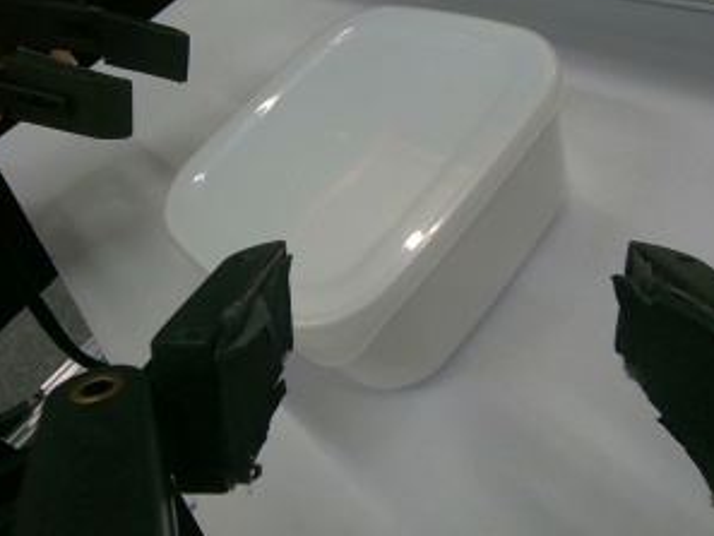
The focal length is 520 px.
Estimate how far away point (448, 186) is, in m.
0.15
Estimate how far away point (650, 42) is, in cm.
23.8
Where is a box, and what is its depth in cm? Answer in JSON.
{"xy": [383, 188], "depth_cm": 15.5}
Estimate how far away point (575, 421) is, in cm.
16.2
